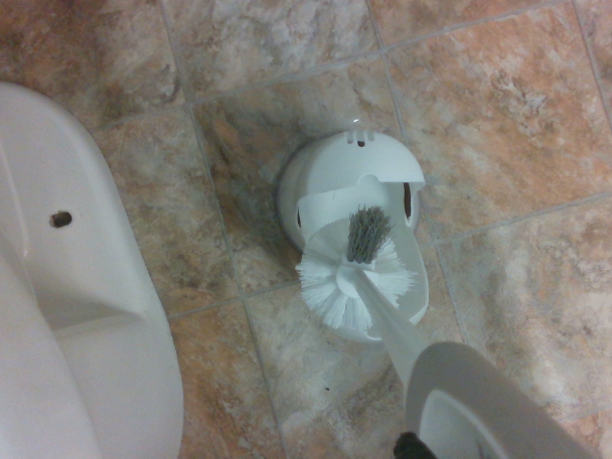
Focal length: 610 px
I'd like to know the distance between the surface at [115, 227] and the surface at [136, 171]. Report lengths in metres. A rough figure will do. 0.06 m.
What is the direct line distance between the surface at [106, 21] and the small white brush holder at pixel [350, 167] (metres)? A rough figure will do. 0.34 m.
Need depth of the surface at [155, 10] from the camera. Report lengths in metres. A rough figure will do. 0.61 m.
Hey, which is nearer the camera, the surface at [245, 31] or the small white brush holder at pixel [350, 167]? The small white brush holder at pixel [350, 167].
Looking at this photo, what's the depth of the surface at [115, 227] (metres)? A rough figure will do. 0.59 m.
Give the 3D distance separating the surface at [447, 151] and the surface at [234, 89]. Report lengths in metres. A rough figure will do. 0.22 m.
